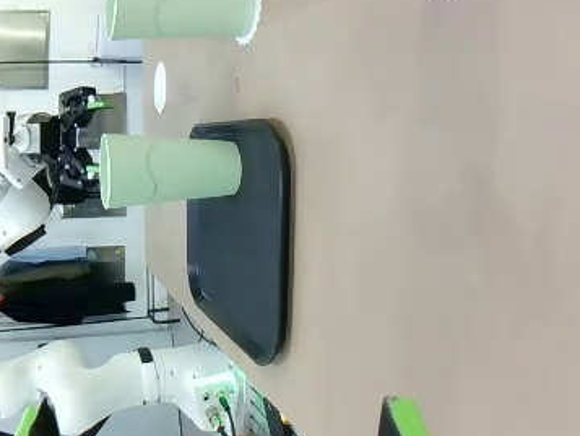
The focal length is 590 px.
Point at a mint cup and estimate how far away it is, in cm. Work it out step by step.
Location: (145, 170)
Opposite edges: (99, 170), (241, 170)
Size in pixels = 241 - 99 = 142 px
Actual size ≈ 16.4 cm
Distance from the camera = focal length · actual size / size in pixels = 590 · 16.4 / 142 = 68.1 cm
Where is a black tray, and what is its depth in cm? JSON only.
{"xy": [239, 235], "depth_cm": 70.1}
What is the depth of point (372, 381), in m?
0.44
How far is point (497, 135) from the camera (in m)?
0.30
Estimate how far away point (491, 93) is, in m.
0.30
